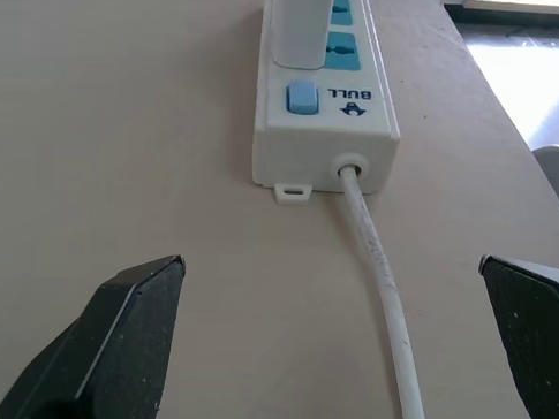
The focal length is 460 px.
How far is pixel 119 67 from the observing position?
24.6 cm

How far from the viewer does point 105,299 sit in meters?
0.07

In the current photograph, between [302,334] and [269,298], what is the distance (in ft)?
0.06

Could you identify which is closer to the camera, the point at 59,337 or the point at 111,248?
the point at 59,337

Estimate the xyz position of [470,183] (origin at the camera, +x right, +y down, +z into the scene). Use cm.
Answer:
(8.8, -1.2, 20.8)

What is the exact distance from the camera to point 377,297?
16.3 cm

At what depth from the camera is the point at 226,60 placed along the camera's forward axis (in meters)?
0.26

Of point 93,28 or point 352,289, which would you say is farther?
point 93,28

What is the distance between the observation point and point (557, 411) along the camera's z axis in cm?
7.0

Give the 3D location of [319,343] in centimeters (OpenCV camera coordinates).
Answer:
(1.4, 4.5, 15.0)

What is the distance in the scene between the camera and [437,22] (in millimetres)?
306

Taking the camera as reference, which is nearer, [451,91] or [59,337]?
[59,337]

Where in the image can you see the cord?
[391,294]

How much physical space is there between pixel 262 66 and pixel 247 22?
103 mm

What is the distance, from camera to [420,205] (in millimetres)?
196

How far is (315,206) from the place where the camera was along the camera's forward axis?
0.19 m

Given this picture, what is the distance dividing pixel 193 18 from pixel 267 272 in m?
0.19
